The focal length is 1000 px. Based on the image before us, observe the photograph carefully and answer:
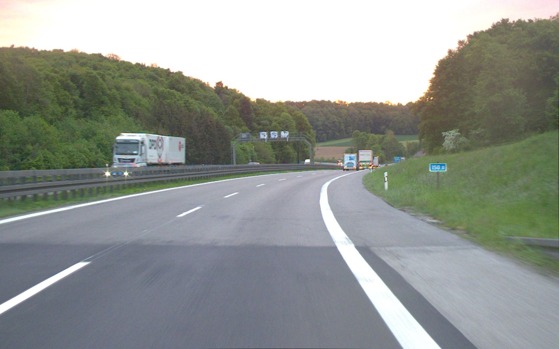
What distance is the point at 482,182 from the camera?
107 feet

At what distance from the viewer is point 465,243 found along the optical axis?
1836 centimetres

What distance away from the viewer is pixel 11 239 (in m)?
19.0

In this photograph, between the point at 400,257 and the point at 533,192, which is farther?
the point at 533,192

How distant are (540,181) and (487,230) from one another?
6118mm

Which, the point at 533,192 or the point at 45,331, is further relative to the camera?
the point at 533,192

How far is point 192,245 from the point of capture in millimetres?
18159

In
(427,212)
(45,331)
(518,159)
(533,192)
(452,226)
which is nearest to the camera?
(45,331)

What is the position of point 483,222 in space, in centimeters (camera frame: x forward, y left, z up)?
(2045, -423, -106)

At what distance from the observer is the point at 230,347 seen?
27.4 ft

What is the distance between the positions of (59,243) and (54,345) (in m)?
10.0

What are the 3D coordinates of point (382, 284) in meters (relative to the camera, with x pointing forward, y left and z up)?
(12.47, -1.31, -1.41)

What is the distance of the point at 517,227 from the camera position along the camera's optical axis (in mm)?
19051

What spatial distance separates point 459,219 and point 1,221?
1088cm

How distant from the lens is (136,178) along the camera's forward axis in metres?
44.7

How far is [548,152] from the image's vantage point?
3206 centimetres

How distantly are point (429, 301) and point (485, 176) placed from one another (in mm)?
22552

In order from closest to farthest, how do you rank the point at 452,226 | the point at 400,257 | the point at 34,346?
the point at 34,346, the point at 400,257, the point at 452,226

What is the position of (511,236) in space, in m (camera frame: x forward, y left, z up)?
(17.14, -4.02, -1.12)

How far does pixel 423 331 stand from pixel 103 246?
9730mm

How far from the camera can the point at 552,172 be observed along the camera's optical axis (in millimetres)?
27438

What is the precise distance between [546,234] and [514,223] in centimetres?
305
